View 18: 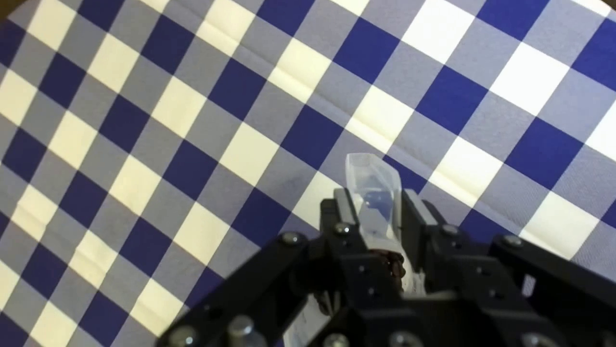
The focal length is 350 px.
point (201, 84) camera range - 0.334 meters
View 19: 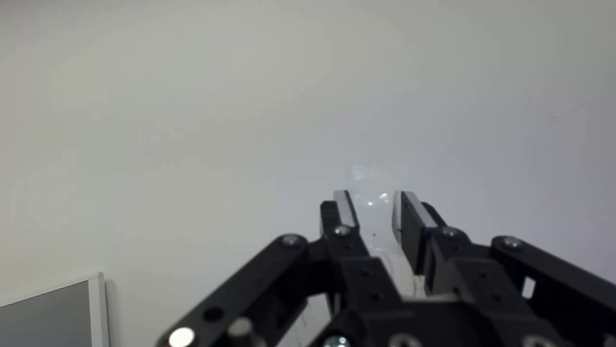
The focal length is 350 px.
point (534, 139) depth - 0.608 meters
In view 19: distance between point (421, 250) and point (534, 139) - 0.589 meters
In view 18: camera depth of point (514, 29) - 0.286 meters
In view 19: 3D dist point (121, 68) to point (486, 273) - 0.564 meters
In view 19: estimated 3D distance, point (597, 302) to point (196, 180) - 0.490 meters
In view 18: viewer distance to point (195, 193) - 0.336 meters
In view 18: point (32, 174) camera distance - 0.368 meters
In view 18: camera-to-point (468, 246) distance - 0.119 meters
